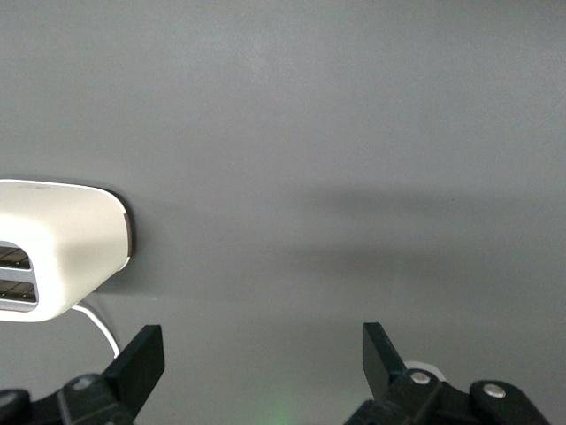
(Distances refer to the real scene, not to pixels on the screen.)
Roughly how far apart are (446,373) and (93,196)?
60.4cm

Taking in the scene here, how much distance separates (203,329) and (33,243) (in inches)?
11.56

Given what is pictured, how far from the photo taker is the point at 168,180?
49.2 cm

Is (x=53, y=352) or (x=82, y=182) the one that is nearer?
(x=82, y=182)

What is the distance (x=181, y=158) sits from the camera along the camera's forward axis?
482mm

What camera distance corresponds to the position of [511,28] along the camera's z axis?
40.1cm

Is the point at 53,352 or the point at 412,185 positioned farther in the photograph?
the point at 53,352

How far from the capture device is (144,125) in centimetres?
47.1

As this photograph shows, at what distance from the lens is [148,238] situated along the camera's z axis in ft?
1.718

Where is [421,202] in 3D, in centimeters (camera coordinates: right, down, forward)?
(18.7, -1.9, 47.2)

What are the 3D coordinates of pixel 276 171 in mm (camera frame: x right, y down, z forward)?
(-13, -62, 476)

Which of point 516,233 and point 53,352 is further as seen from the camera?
point 53,352

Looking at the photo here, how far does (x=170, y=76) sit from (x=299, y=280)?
33.9cm

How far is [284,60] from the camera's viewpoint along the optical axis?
1.417 feet

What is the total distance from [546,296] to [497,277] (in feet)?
0.258

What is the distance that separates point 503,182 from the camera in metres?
0.455

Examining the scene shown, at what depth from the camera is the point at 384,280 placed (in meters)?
0.513

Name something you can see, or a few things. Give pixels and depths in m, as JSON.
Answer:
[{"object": "white toaster-like appliance", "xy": [53, 257], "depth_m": 0.369}]
